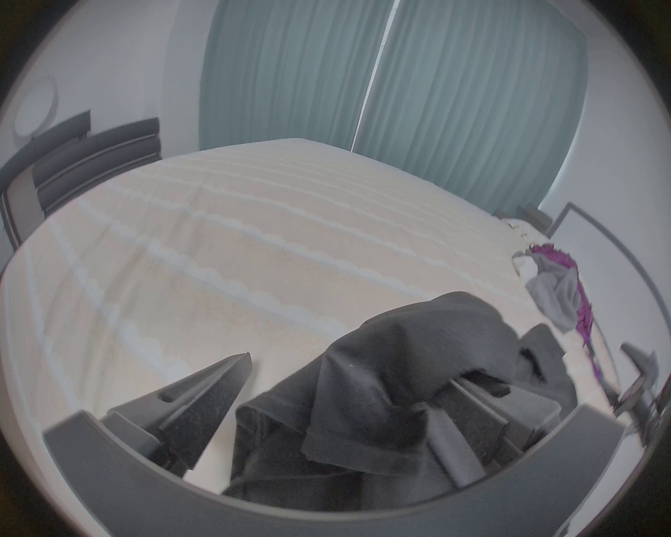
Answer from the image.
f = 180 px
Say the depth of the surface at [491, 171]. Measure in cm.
100.4 cm

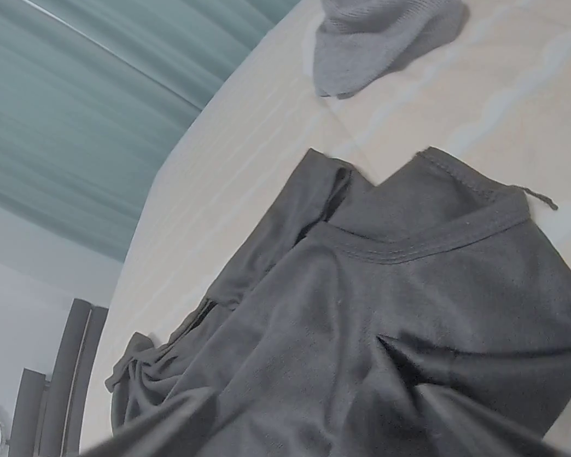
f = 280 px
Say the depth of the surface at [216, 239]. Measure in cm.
34.8 cm

